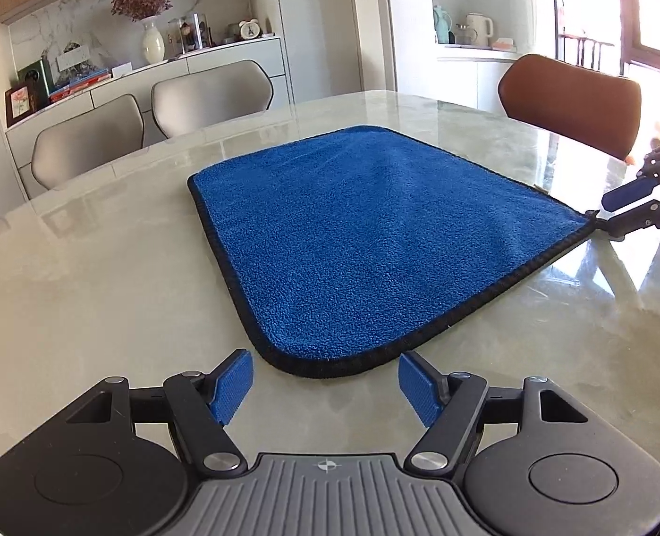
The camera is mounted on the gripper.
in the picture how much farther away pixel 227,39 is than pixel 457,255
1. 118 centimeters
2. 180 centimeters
1

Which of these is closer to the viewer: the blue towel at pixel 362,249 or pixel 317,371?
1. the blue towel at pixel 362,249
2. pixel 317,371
2

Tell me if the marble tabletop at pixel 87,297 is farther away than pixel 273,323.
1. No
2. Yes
2

